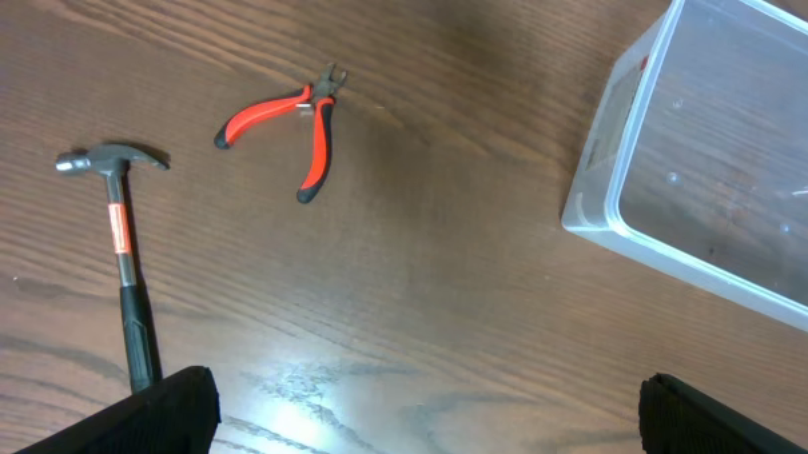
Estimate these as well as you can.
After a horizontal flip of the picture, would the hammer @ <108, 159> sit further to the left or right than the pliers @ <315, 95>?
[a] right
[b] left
[a]
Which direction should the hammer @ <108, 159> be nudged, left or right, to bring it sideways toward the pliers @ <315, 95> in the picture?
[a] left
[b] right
[b]
